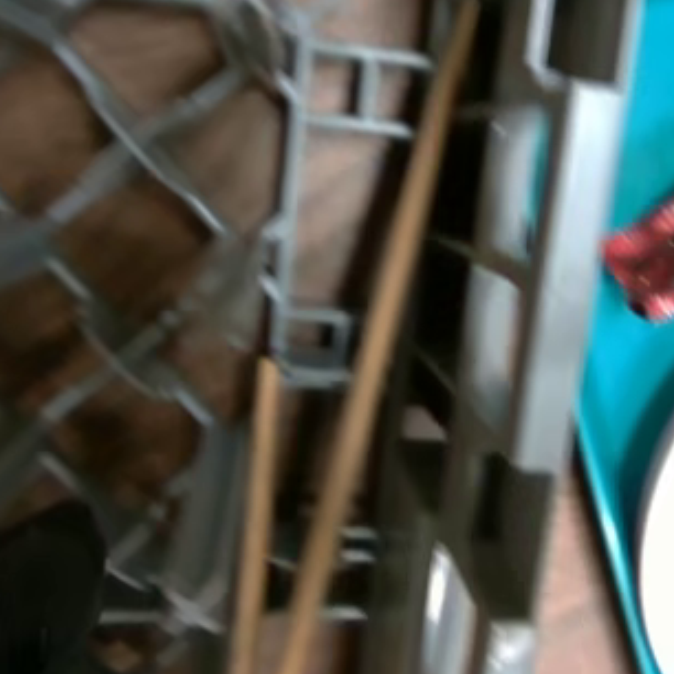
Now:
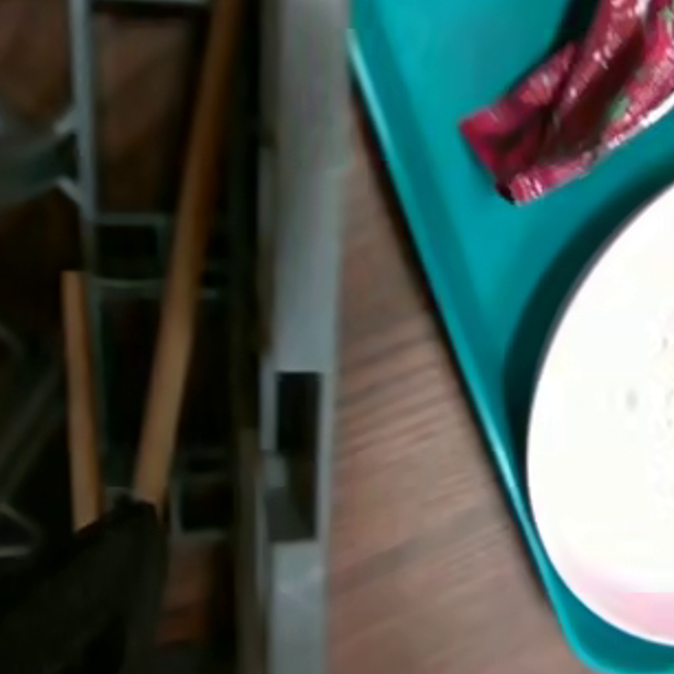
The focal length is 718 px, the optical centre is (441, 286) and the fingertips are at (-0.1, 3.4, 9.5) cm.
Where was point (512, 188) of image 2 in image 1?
[646, 305]
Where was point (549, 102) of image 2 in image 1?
out of view
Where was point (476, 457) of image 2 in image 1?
[587, 554]
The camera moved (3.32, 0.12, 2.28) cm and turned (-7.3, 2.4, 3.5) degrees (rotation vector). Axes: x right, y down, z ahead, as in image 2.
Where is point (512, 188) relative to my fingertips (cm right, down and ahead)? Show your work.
Same point in image 1: (646, 305)
Lens distortion: small
Corrected for the turn = (646, 305) rotated by (7.3, -2.4, -3.5) degrees = (613, 202)
Shift in x = 613 - 512 = 101 px
Pixels from centre = 613 - 441 = 172 px
Depth = (focal length * move right - pixels from centre * move ahead) / shift = (718 * 3.32 - 172 * 2.28) / 101 = (2383.76 - 392.16) / 101 = 1991.6 / 101 = 19.7 cm
Right of the camera = (x - centre x) * depth / focal length = (512 - 441) * 19.7 / 718 = 1.9 cm
Down from the camera = (y - centre y) * depth / focal length = (188 - 286) * 19.7 / 718 = -2.7 cm
Offset = (right, down, depth) - fingertips = (1.9, -2.7, 19.7) - (-0.1, 3.4, 9.5) = (2.0, -6.1, 10.2) cm
Would closing now pinch that exact spot? no
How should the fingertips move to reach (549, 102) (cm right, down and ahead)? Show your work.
Same point in image 1: out of view, so can't triangulate
Depth by eye ≈ 19.6 cm
Right of the camera = (x - centre x) * depth / focal length = (549 - 441) * 19.6 / 718 = 2.9 cm
Down from the camera = (y - centre y) * depth / focal length = (102 - 286) * 19.6 / 718 = -5.0 cm
Offset = (right, down, depth) - fingertips = (2.9, -5.0, 19.6) - (-0.1, 3.4, 9.5) = (3.0, -8.4, 10.1) cm
Would closing now pinch that exact spot? no
